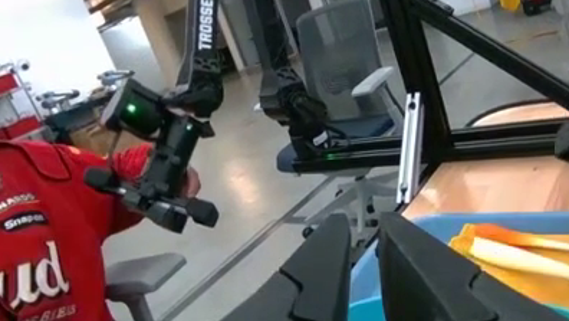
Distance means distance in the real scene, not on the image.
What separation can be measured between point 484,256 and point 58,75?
18.532ft

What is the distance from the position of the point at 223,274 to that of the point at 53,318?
6.079 ft

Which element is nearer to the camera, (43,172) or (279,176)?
(43,172)

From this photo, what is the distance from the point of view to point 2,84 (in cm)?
512.8

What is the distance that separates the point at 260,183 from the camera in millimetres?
3530

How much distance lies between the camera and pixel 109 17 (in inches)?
209.70

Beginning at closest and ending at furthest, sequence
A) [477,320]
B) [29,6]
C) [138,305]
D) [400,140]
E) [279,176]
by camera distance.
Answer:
1. [477,320]
2. [400,140]
3. [138,305]
4. [279,176]
5. [29,6]

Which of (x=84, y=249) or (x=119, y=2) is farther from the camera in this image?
(x=119, y=2)

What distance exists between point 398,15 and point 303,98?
0.242 meters

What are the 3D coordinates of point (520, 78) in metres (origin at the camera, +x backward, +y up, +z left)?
(-0.537, 0.098, -0.284)

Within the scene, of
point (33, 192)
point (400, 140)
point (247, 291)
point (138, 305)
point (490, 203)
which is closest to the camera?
point (490, 203)

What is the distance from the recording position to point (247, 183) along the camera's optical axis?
11.958 feet

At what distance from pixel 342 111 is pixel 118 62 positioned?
3828 millimetres

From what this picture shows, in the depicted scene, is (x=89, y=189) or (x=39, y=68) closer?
(x=89, y=189)

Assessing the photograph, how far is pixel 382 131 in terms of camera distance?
211.1 cm

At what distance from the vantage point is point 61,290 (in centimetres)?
63.3

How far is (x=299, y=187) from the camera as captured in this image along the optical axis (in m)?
3.145

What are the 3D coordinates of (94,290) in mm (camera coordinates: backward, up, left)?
(-683, -184, 270)

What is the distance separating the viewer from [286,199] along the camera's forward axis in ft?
9.987

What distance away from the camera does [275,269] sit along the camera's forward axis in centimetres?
226.2

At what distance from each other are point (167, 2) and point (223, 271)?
3.851m

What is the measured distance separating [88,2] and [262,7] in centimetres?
521.6

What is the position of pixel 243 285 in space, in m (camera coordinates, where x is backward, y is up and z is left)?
(-2.241, -0.594, 0.190)
